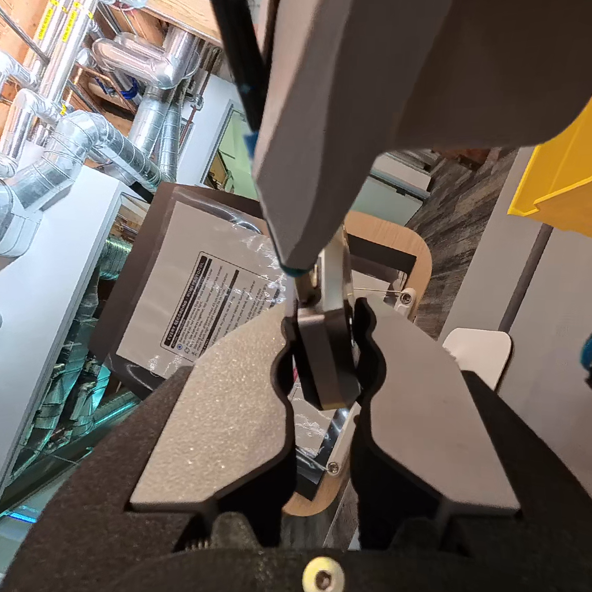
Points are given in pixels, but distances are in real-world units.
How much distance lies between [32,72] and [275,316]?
10.932 ft

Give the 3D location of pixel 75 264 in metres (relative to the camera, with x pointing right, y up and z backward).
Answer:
(-1.525, 0.194, -2.741)

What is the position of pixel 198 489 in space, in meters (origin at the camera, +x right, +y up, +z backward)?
(-0.017, -0.035, -0.063)

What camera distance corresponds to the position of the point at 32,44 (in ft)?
8.07

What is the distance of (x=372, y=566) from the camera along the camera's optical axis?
47 millimetres

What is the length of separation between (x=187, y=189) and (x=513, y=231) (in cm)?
44.0

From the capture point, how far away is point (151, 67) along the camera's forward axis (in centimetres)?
301.5

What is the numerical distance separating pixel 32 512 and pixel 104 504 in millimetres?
5036

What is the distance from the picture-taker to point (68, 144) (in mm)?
2569

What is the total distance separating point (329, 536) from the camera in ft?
8.77

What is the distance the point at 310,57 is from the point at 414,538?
73 millimetres

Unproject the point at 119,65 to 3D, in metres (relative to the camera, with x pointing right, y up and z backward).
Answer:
(-1.298, 1.705, -3.055)

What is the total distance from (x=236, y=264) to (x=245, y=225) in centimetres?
4.8

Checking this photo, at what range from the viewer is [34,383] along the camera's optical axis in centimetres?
269.9

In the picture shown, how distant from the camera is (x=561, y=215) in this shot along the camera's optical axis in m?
0.28

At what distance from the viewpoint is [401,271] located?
1.253 feet

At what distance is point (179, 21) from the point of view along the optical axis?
9.351 feet
